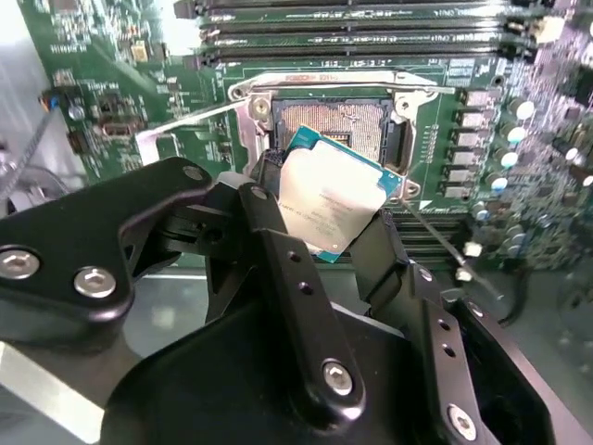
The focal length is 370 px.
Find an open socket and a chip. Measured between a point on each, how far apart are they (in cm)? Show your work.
Open socket: pixel (342, 120), depth ≈ 18.5 cm
Chip: pixel (334, 199), depth ≈ 14.8 cm
Offset across the image ≈ 4.3 cm
Depth offset = 18.5 − 14.8 = 3.7 cm
Total distance = √(offset across the image² + depth offset²) = √(4.3² + 3.7²) = 5.7 cm
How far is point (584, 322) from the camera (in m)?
0.19
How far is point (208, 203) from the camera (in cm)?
10.7
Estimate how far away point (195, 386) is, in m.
0.06
